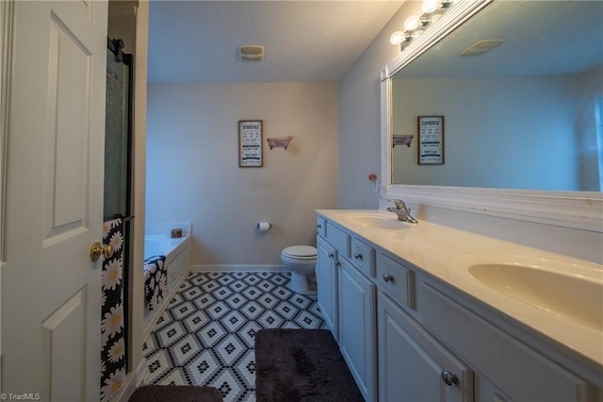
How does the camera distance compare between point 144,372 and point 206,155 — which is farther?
point 206,155

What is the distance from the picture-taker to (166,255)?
2.04 meters

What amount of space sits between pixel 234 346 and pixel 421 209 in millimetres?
1499

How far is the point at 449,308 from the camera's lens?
57 centimetres

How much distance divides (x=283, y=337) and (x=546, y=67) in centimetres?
193

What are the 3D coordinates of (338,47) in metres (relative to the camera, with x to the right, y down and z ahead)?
(0.33, -1.35, 2.03)

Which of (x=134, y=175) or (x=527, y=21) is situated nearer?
(x=527, y=21)

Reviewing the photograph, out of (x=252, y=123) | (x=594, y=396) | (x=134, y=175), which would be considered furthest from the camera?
(x=252, y=123)

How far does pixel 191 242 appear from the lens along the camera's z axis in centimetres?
276

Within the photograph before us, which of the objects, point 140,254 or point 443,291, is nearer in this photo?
point 443,291

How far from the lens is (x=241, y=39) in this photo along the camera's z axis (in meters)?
1.88

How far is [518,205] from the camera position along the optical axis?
885mm

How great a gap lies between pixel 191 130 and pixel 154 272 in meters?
1.70

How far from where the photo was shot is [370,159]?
2.00m

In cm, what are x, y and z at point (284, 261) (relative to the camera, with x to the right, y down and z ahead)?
(-17, 60, 226)

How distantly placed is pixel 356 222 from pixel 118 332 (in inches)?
54.4

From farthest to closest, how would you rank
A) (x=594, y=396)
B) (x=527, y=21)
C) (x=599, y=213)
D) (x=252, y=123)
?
(x=252, y=123) → (x=527, y=21) → (x=599, y=213) → (x=594, y=396)

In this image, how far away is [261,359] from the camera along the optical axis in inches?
55.7

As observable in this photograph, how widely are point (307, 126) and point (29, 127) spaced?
2.45 metres

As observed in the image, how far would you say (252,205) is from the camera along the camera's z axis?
279cm

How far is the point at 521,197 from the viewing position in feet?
2.88

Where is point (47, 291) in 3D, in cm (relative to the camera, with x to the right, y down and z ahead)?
(-61, 22, 55)

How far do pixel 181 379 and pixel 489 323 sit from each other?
151 centimetres
